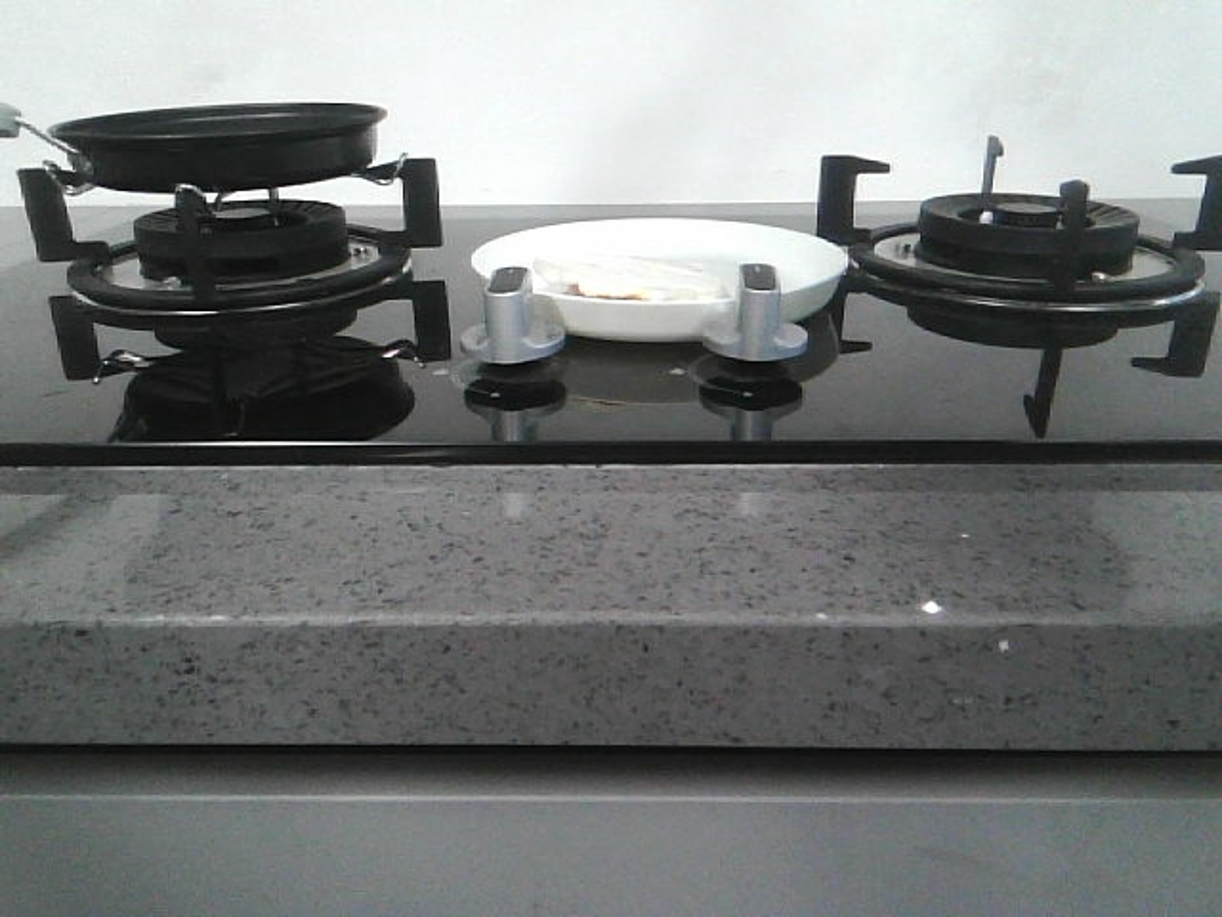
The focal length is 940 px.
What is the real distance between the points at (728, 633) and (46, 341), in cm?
82.5
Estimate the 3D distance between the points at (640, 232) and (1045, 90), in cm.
42.0
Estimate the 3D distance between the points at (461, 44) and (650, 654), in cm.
64.6
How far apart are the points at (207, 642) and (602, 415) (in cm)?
64.1
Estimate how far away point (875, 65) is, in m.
0.747
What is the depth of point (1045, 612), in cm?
23.1
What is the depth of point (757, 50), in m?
0.741
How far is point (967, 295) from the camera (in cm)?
45.8
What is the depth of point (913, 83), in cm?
75.1
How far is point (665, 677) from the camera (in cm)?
23.7
